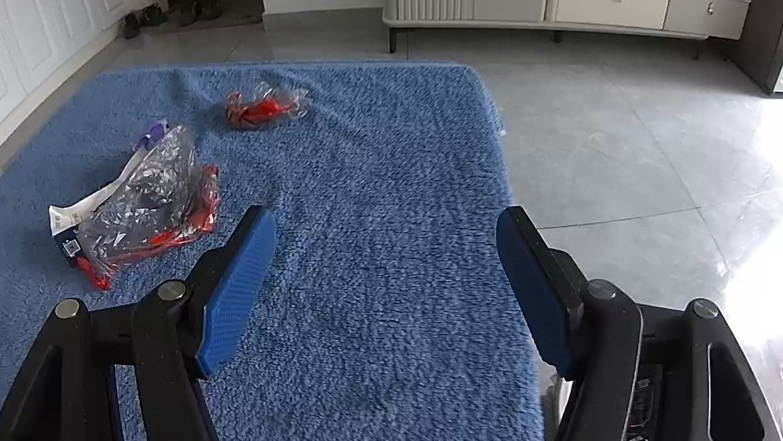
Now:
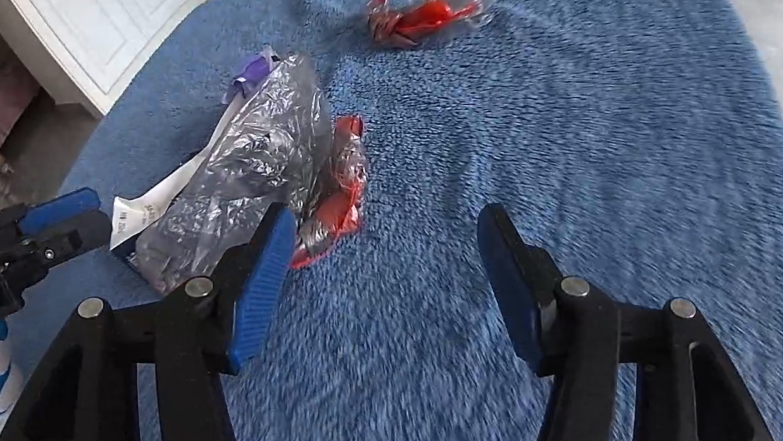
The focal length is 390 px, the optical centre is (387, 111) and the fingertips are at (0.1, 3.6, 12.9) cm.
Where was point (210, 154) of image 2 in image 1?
[128, 178]
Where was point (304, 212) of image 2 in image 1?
[182, 218]
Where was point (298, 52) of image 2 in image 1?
[181, 124]
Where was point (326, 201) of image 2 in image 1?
[195, 213]
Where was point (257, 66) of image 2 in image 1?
[157, 129]
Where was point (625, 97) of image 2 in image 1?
[380, 162]
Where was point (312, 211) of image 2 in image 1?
[186, 218]
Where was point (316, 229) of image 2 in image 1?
[189, 227]
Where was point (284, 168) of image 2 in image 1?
[171, 192]
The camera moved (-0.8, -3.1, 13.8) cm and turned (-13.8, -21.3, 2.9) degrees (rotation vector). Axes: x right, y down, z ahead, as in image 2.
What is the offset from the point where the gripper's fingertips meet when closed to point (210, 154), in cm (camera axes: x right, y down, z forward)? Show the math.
In image 1: (128, 178)
Lens distortion: too large to triangulate
Estimated depth ≈ 17.4 cm
Right of the camera ≈ -8.5 cm
Down from the camera ≈ 2.1 cm
Offset = (right, down, depth) - fingertips = (-8.5, 2.1, 17.4) - (0.1, 3.6, 12.9) = (-8.6, -1.5, 4.5) cm
Is that point where the fingertips would close? no
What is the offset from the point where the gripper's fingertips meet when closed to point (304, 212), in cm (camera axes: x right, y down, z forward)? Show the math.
In image 1: (182, 218)
Lens distortion: too large to triangulate
Estimated depth ≈ 18.0 cm
Right of the camera ≈ -3.9 cm
Down from the camera ≈ 4.8 cm
Offset = (right, down, depth) - fingertips = (-3.9, 4.8, 18.0) - (0.1, 3.6, 12.9) = (-4.0, 1.2, 5.1) cm
Is that point where the fingertips would close? no
